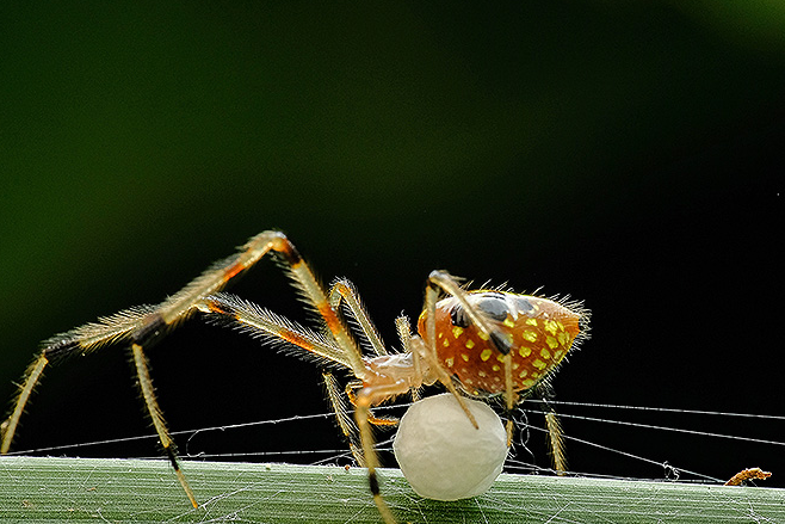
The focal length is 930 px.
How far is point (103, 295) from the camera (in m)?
0.023
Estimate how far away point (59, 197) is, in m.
0.021
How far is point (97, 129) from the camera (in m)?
0.021
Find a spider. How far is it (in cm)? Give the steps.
Pixel: (431, 355)
Edges: (44, 345), (588, 336)
Apparent size = √((588 - 44)² + (345 - 336)²) = 544 px
Real size ≈ 1.1 cm
Distance from the camera = focal length · real size / apparent size = 930 · 1.1 / 544 = 1.9 cm
